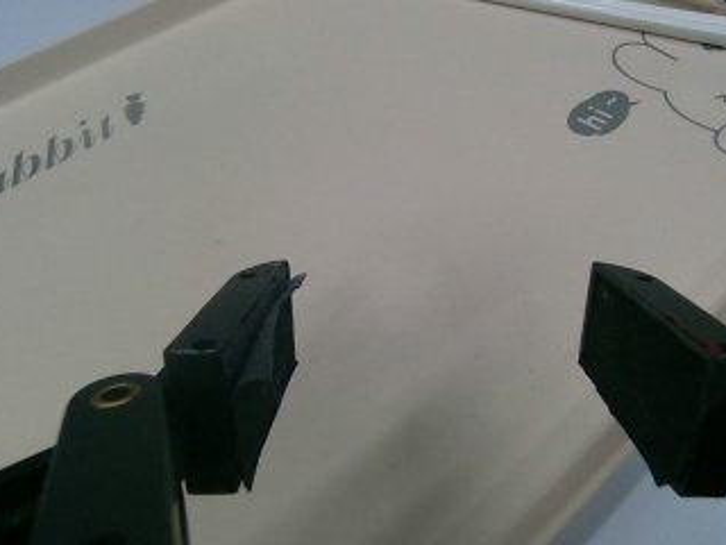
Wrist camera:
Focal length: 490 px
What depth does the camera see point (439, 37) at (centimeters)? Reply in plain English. From the lens, point (439, 37) is about 22.3 centimeters away.
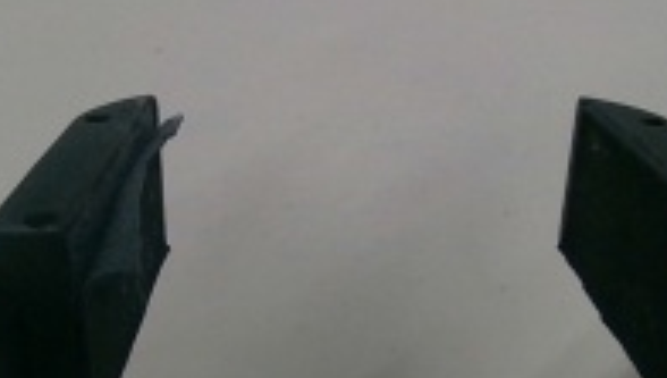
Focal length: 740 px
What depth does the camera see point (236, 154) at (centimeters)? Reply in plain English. From the lens, point (236, 154) is about 17.2 centimeters away.
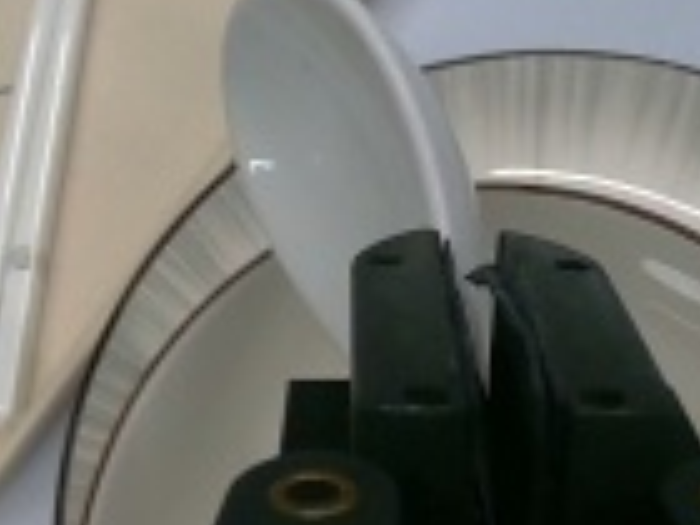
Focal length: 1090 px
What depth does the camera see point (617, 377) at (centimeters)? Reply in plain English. From the lens, point (617, 377) is about 8.1 centimeters away.
